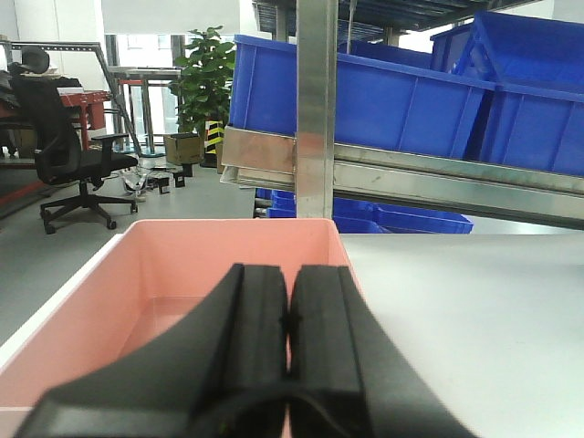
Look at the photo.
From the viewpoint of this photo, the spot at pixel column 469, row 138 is 85.3 centimeters away.
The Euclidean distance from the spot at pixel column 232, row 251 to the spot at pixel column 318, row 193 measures 24.3 centimeters.
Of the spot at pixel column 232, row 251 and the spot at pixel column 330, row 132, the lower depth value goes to the spot at pixel column 232, row 251.
